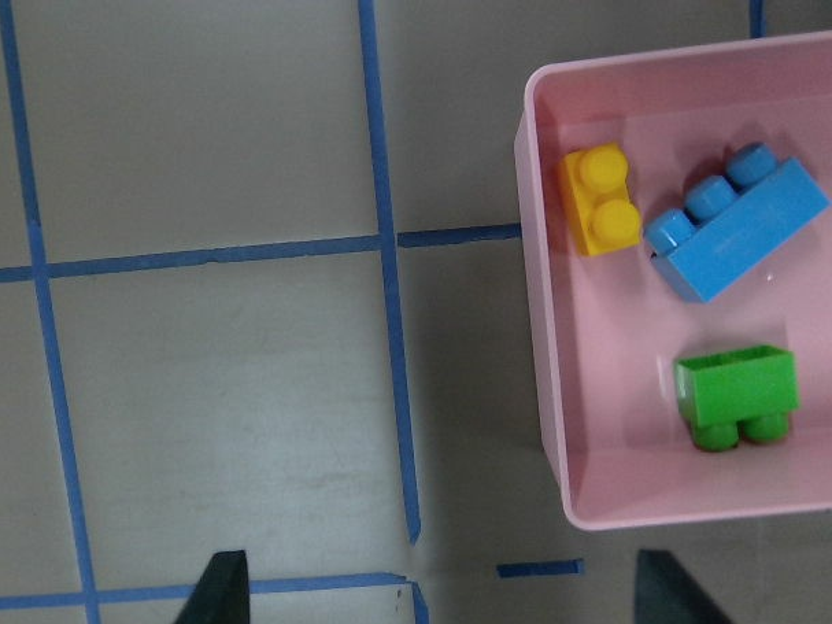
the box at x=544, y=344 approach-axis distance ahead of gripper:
20 centimetres
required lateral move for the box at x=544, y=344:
Right
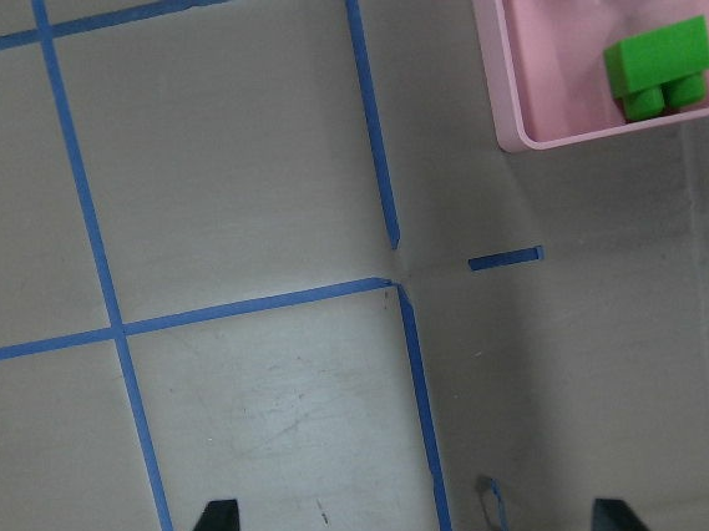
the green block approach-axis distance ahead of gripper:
28 centimetres
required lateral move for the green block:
Right
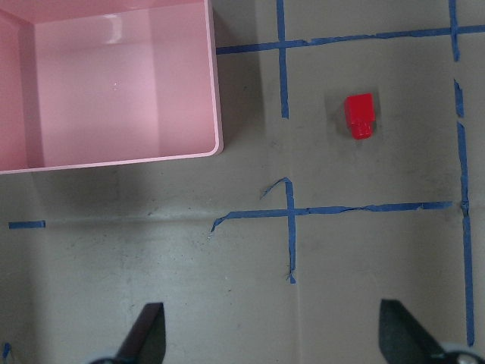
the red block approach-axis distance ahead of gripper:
32 centimetres
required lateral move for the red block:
Right
